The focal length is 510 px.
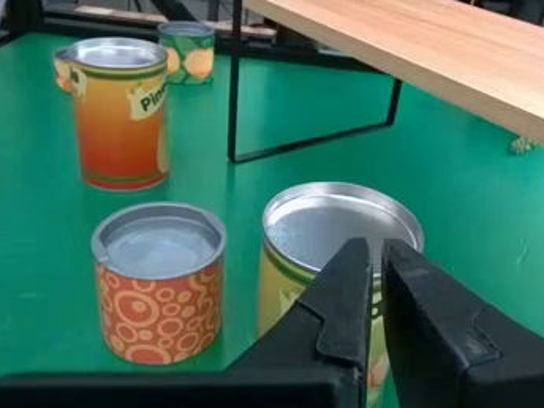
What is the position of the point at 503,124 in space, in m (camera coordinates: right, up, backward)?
(0.105, 0.036, -0.221)

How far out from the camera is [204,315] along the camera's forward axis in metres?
0.26

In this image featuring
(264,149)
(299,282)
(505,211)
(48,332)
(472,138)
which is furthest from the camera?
(472,138)

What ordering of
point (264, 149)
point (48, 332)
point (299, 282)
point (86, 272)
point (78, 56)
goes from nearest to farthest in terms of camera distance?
point (299, 282) → point (48, 332) → point (86, 272) → point (78, 56) → point (264, 149)

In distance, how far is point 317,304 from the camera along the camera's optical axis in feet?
0.25

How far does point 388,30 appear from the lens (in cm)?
30.9

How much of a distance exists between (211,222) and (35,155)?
23.8 centimetres

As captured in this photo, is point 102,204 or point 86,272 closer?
point 86,272

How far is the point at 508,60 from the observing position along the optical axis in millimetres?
275

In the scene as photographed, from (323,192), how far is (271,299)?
5.5cm

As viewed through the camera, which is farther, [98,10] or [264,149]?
[98,10]

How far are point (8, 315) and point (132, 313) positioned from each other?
0.288ft

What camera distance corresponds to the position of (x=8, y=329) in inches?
11.26

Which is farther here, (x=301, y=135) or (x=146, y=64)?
(x=301, y=135)

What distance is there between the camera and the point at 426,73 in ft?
0.82

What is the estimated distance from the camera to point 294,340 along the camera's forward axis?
6.6 cm

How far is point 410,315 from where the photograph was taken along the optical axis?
0.270 ft

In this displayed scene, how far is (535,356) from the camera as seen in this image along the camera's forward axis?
59 millimetres

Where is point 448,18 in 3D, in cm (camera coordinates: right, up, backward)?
(12.9, 13.7, -36.1)

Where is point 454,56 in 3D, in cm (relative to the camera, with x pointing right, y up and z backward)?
(10.1, 8.2, -27.3)

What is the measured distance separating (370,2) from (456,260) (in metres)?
0.20

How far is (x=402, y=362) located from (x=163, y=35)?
1.856ft

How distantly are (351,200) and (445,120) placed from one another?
0.40 m
